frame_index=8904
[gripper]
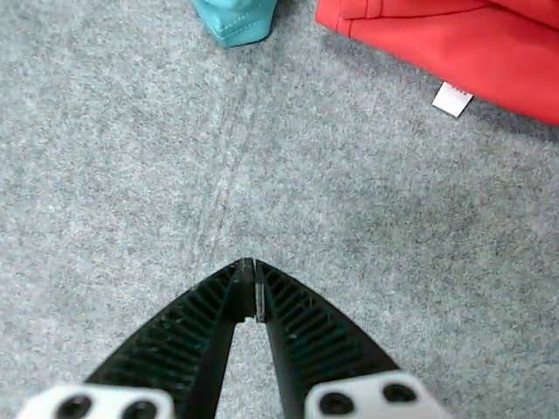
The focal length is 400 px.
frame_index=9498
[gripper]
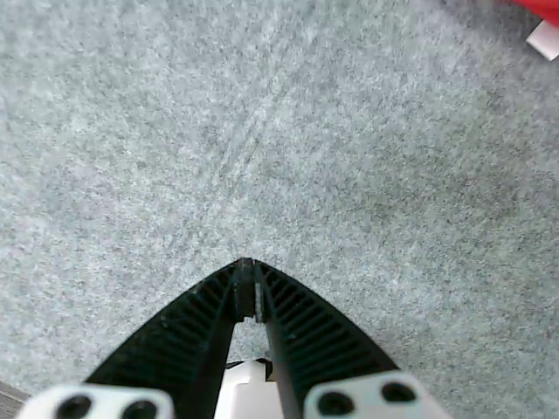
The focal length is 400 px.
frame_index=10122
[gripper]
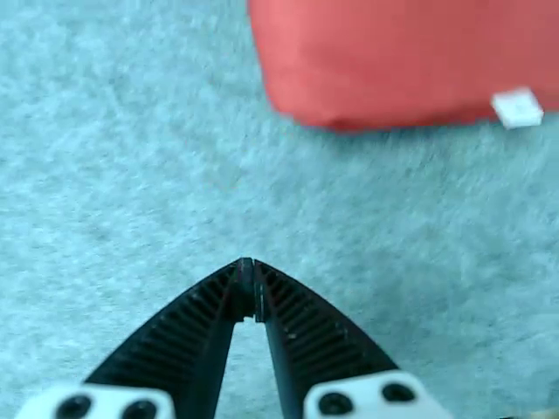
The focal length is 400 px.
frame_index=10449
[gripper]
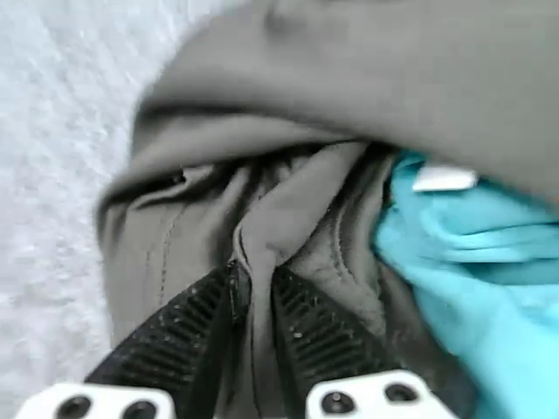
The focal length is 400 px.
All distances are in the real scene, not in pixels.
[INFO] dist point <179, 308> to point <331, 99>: 76mm.
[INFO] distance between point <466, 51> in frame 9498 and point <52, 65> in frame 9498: 177mm.
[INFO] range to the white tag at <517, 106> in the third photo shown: 177mm.
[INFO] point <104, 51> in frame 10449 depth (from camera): 146mm.
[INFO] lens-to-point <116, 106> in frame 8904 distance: 208mm.
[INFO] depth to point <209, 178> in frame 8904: 206mm.
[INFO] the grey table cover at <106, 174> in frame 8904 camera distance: 211mm.
